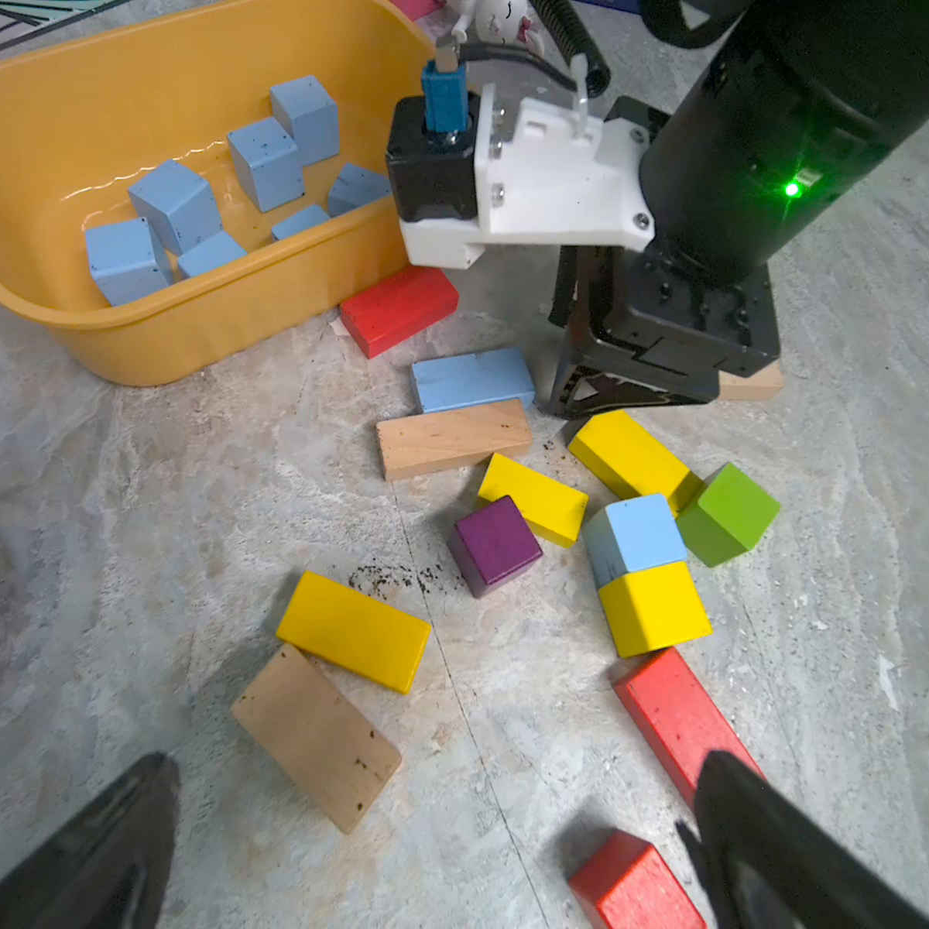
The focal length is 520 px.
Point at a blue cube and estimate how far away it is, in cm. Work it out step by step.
Pixel: (262, 146)
Edge pixels: (237, 175), (299, 153)
Size in pixels = sqrt((299 - 237)**2 + (175 - 153)**2) = 66 px
Real size ~ 3.7 cm
Distance from the camera = focal length * real size / size in pixels = 520 * 3.7 / 66 = 29.2 cm
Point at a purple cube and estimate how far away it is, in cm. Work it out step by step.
Pixel: (494, 546)
Edge pixels: (473, 513), (511, 578)
Size in pixels = sqrt((511 - 473)**2 + (578 - 513)**2) = 75 px
Real size ~ 3.0 cm
Distance from the camera = focal length * real size / size in pixels = 520 * 3.0 / 75 = 20.8 cm
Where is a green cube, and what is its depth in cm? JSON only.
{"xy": [731, 511], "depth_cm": 23.7}
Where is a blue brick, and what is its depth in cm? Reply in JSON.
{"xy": [128, 259], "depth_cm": 25.6}
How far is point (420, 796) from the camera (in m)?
0.21
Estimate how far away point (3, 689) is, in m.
0.21
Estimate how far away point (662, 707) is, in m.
0.22
